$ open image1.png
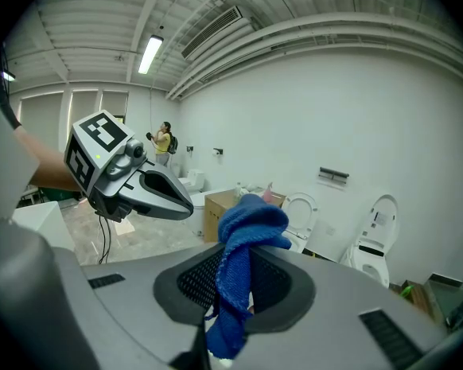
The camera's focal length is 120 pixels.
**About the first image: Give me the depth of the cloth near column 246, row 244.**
about 8 centimeters

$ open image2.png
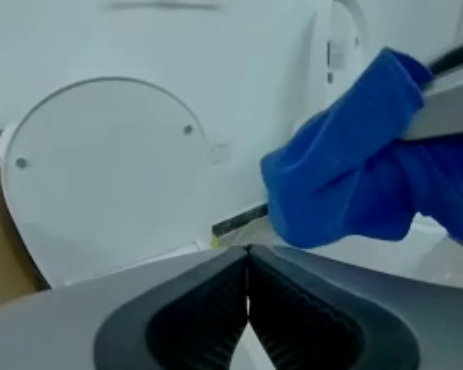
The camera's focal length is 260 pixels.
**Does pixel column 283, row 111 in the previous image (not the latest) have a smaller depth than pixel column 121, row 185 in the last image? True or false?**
false

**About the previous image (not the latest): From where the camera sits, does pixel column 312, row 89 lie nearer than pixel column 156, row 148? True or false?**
true

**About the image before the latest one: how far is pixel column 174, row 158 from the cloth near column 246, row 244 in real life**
about 385 centimeters

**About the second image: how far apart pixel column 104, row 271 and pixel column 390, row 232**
about 57 centimeters

